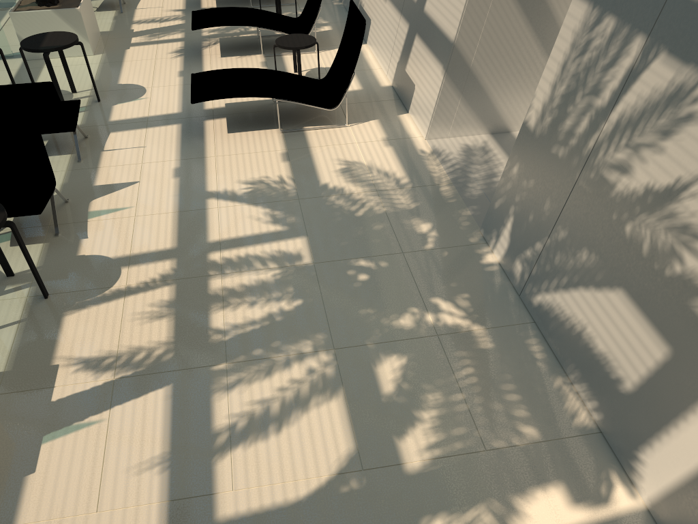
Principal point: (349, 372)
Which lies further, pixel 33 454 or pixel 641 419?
pixel 33 454

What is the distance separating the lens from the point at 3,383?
4.36 meters

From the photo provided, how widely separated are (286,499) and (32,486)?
1.61 m

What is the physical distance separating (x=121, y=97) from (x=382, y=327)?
5778 millimetres

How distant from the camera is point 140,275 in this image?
5.25 metres

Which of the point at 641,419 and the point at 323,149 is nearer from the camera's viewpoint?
the point at 641,419

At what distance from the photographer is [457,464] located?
381 cm

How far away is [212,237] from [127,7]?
8089mm

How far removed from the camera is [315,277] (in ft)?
17.0

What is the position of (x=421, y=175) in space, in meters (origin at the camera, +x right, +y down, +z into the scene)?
(0.78, -2.13, 6.42)

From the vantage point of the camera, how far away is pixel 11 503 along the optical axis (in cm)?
365

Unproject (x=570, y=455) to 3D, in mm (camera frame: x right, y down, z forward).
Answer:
(1431, 535, 3845)

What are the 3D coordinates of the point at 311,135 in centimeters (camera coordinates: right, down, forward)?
(-45, -285, 714)

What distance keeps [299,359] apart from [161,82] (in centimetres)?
599

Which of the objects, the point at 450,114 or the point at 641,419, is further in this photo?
the point at 450,114

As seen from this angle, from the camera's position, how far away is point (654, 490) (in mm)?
3510

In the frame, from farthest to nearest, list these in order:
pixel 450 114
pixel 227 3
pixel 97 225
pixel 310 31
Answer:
pixel 227 3 > pixel 310 31 > pixel 450 114 > pixel 97 225

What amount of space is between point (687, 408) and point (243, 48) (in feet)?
28.6

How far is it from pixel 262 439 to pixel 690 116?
3177 mm

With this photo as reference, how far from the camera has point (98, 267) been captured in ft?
17.5

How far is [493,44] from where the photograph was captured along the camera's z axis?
6374 millimetres

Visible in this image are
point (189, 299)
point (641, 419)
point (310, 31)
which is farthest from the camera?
point (310, 31)

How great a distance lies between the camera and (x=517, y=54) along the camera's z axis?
6.49 metres
